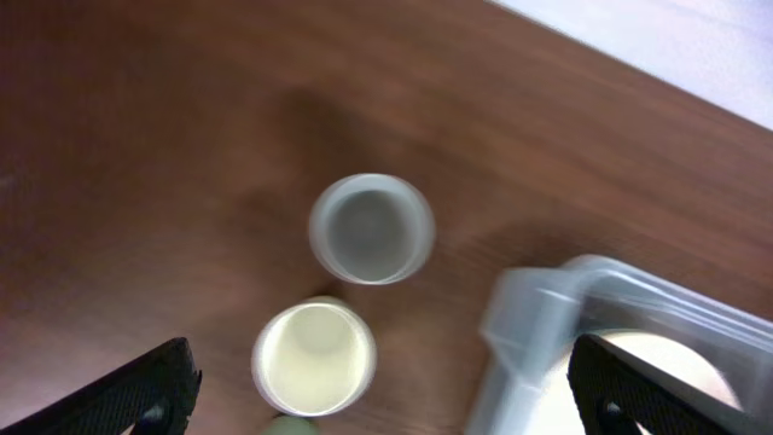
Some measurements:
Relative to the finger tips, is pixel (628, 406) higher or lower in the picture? lower
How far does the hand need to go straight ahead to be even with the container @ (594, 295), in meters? 0.231
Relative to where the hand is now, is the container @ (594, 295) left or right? right
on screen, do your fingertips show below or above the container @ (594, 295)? below
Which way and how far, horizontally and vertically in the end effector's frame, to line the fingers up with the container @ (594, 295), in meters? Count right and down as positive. 0.197, 0.157
